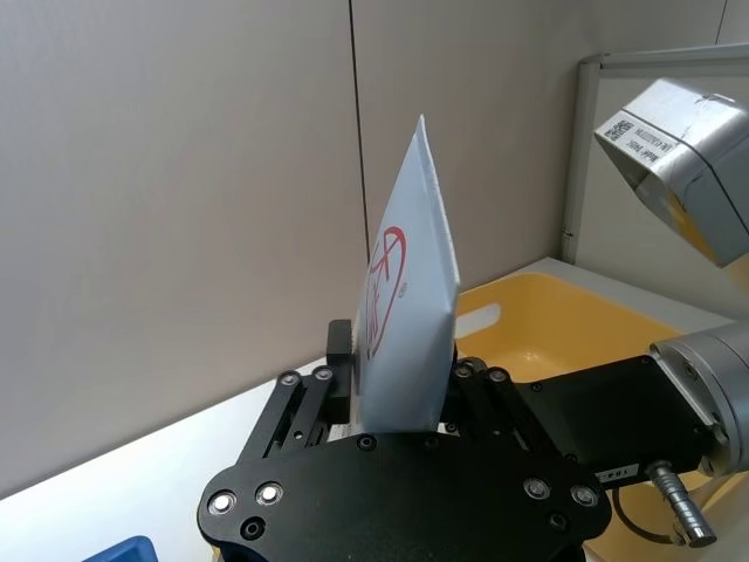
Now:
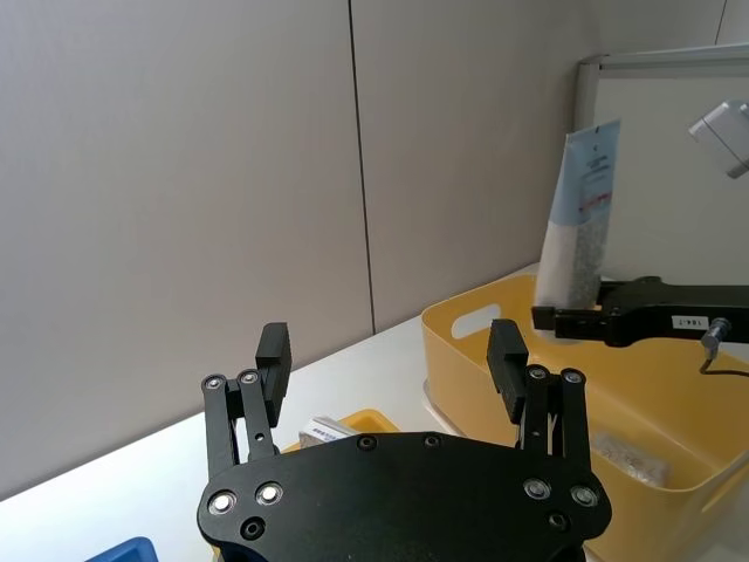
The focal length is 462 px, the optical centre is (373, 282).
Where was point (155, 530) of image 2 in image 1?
[154, 530]
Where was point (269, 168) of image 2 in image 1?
[269, 167]
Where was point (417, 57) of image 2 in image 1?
[417, 57]
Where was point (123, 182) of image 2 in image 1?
[123, 181]
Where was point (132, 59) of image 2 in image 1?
[133, 58]
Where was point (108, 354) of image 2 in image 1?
[108, 353]
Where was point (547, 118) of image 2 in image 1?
[547, 118]
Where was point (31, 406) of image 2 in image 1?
[31, 405]
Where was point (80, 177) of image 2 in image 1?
[80, 176]
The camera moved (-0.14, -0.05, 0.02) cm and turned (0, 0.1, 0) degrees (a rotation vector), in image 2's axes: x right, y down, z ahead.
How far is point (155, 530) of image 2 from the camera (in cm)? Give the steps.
In image 1: (154, 530)
Lens distortion: small
Corrected for the turn = (154, 530) rotated by (0, -0.1, 0) degrees = (153, 530)
Disparity in x = 153 − 155 = -2 px, too small to triangulate
Estimated depth ≈ 42.8 cm
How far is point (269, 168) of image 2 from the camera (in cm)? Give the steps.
In image 1: (269, 167)
Lens distortion: small
Corrected for the turn = (269, 167) rotated by (0, -0.1, 0) degrees = (268, 167)
Disparity in x = 268 − 269 = -1 px, too small to triangulate
Estimated depth ≈ 52.2 cm
